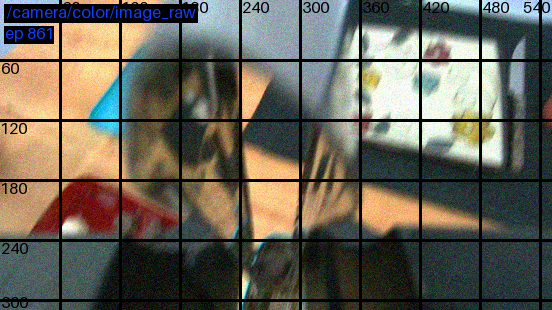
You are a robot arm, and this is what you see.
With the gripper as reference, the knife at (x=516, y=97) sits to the right.
